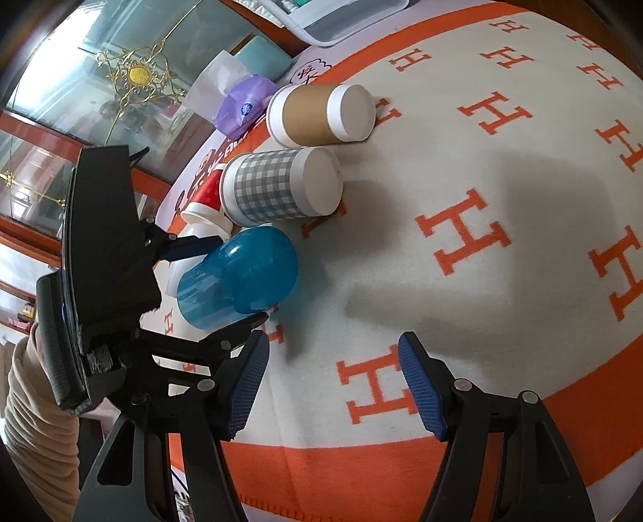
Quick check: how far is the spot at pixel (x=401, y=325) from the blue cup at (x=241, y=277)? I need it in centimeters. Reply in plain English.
Measured point to point, the spot at pixel (x=401, y=325) and the blue cup at (x=241, y=277) are 11.1 centimetres apart.

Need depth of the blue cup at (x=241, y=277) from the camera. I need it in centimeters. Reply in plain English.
From where the picture was taken, the blue cup at (x=241, y=277) is about 16.4 centimetres away.

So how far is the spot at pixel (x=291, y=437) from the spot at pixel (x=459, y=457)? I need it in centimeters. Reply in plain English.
The spot at pixel (x=459, y=457) lies at a distance from the spot at pixel (x=291, y=437) of about 15.8 centimetres.

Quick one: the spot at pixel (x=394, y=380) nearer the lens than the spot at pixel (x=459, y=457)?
No.

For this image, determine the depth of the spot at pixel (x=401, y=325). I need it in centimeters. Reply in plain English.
The estimated depth of the spot at pixel (x=401, y=325) from the camera is 14.3 centimetres.

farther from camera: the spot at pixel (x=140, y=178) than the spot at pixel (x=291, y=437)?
Yes.

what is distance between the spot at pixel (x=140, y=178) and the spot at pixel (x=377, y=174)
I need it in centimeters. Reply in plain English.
Measured in 3D, the distance from the spot at pixel (x=140, y=178) to the spot at pixel (x=377, y=174) is 90.9 centimetres.

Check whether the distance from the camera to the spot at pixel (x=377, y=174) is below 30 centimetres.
Yes.

